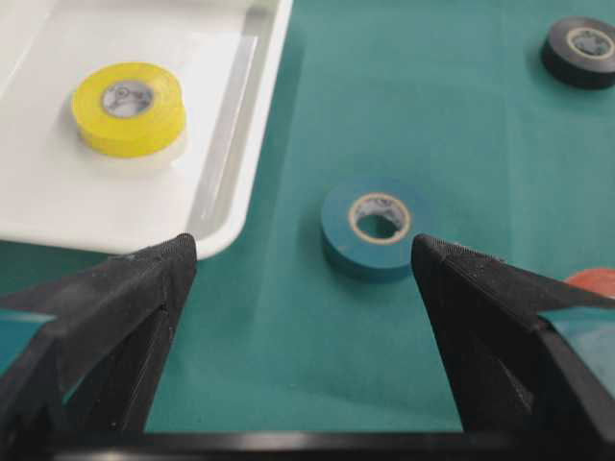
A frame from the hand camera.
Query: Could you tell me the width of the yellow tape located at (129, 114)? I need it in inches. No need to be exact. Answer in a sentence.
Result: It's about 3 inches across.
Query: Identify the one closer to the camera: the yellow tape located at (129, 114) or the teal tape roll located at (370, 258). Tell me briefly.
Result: The teal tape roll, I think.
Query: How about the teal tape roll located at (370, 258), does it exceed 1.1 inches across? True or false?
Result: true
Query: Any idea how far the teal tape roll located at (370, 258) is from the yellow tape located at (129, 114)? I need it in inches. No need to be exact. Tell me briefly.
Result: About 8 inches apart.
